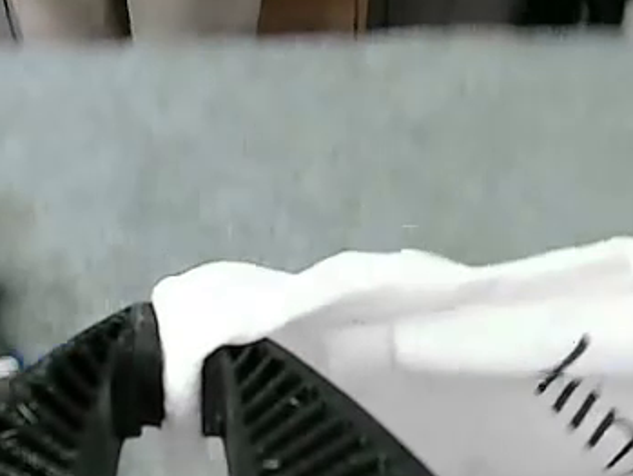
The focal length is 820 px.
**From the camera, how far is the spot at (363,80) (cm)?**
About 50.2 cm.

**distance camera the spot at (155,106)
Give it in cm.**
About 50.4 cm.

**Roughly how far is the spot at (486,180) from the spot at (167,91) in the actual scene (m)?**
About 0.201 m.

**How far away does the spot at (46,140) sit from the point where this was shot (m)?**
About 0.494 m.

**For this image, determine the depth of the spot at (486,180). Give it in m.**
About 0.453 m.

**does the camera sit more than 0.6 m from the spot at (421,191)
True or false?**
False.

